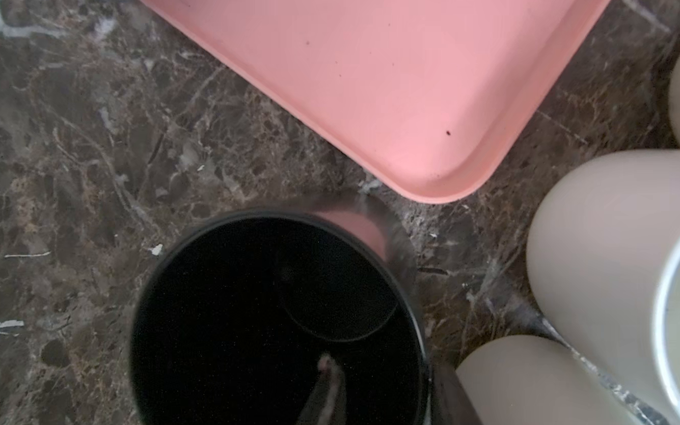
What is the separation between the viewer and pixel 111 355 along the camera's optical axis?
22.2 cm

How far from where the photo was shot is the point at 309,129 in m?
0.185

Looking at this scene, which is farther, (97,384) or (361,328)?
(97,384)

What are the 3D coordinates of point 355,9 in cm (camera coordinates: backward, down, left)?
(-17.0, -9.7, -0.8)

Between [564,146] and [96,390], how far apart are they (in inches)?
11.39

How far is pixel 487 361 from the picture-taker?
6.20 inches

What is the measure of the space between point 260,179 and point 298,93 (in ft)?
0.157

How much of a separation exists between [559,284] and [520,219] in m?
0.044

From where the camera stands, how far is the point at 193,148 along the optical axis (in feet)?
0.653

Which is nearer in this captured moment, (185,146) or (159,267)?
(159,267)

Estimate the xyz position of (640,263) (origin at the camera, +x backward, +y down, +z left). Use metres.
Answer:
(-0.088, 0.014, -0.086)

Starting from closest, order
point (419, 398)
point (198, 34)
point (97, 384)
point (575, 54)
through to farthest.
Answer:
point (419, 398)
point (575, 54)
point (198, 34)
point (97, 384)

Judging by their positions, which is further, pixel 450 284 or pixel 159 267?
pixel 450 284

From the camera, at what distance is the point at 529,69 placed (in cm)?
15.5

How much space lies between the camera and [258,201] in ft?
0.638

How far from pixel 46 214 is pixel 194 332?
0.504ft

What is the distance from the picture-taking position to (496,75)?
6.27 inches

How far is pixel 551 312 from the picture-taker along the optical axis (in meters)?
0.146

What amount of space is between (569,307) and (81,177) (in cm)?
25.4

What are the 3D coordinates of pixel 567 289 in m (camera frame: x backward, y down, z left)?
(-0.124, 0.028, -0.089)

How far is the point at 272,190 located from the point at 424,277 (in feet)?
0.304

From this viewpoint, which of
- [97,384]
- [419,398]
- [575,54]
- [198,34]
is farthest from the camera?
[97,384]

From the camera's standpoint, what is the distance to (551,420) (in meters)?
0.109
